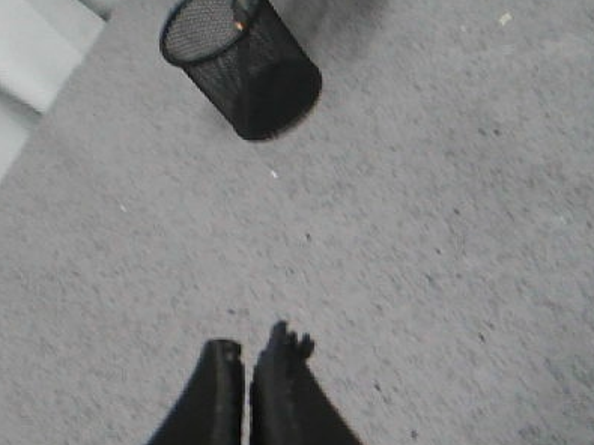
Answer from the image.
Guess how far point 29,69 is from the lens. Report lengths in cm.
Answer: 73.3 cm
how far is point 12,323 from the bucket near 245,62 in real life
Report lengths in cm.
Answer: 28.7 cm
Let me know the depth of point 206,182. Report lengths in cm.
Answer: 57.3 cm
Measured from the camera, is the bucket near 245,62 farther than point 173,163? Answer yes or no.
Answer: no
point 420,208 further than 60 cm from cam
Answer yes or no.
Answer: no
